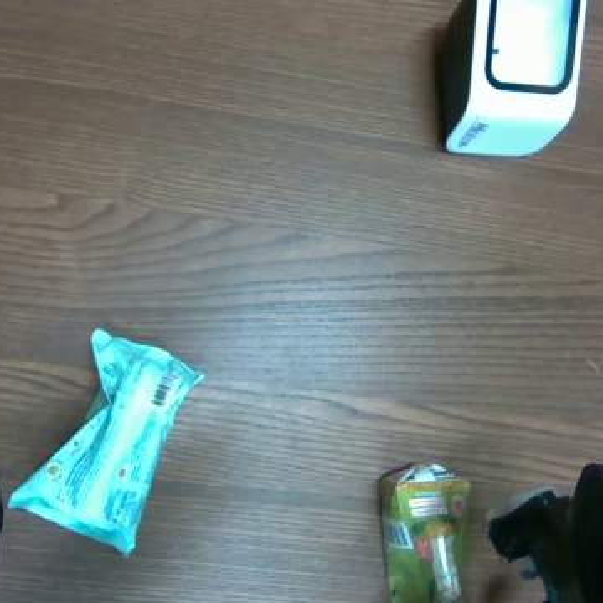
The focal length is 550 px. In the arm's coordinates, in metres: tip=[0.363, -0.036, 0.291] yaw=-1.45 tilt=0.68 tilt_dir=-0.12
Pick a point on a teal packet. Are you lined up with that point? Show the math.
Teal packet: at (86, 491)
Where the gripper would land if it went straight down: (195, 433)
Error right in the picture ≈ -0.068 m
Error up in the picture ≈ -0.034 m
Picture right, in the arm's axes = (cos(yaw), sin(yaw)) = (cos(-1.45), sin(-1.45)) = (0.121, -0.993)
Picture up, in the arm's axes = (-sin(yaw), cos(yaw)) = (0.993, 0.121)
Move = error right * picture right + error up * picture up = -0.068 * (0.121, -0.993) + (-0.034) * (0.993, 0.121) = (-0.042, 0.063) m
Goal = tip + move = (0.363, -0.036) + (-0.042, 0.063) = (0.321, 0.027) m
Length of the move = sqrt((-0.042)^2 + 0.063^2) = 0.076 m
Lined up (within 0.02 m)? 0.076 >= 0.02, so no
